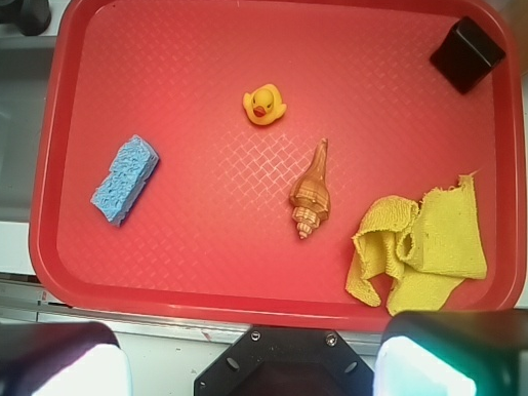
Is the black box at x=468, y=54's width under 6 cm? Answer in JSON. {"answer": true}
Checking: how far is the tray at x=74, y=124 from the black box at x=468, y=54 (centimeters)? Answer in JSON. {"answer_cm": 34.6}
